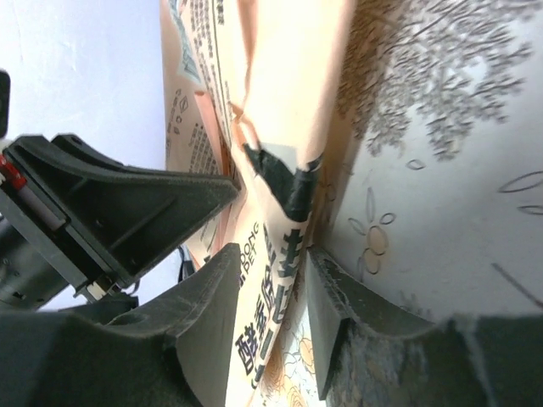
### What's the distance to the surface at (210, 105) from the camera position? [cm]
22.8 cm

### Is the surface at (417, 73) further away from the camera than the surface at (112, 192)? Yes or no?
no

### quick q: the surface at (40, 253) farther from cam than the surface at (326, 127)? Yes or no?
yes

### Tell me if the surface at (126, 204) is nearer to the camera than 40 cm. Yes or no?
yes

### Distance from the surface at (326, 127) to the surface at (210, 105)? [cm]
13.2 cm

